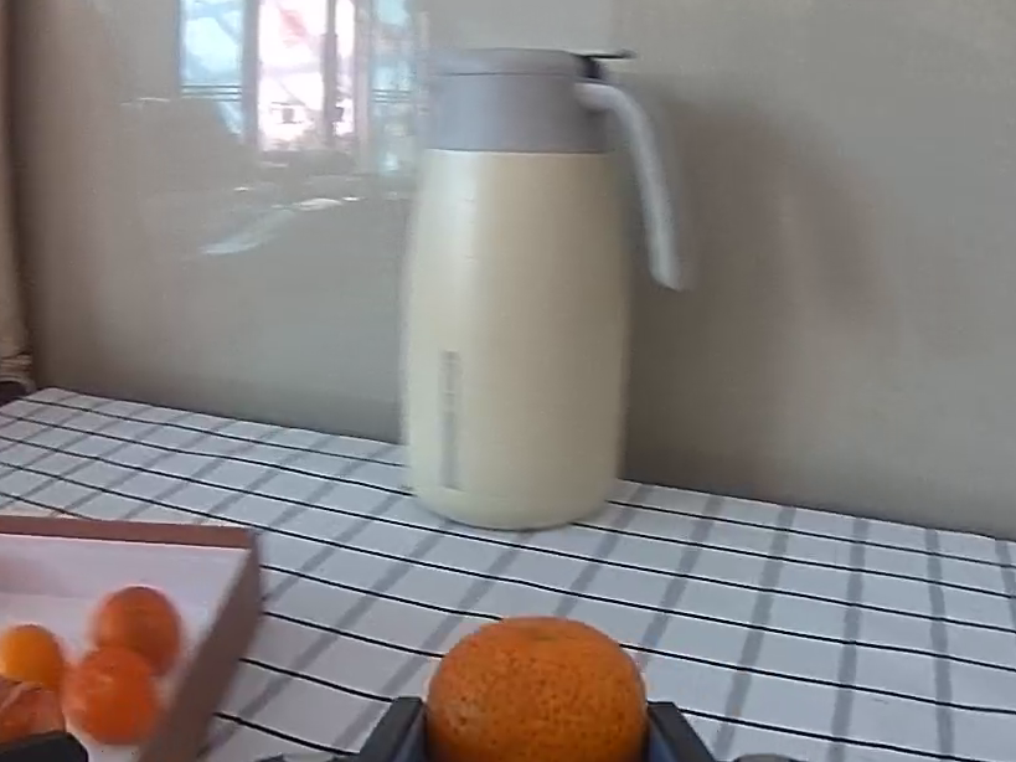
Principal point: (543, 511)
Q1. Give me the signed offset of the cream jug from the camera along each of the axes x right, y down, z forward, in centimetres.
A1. (-1.3, -10.8, 49.8)

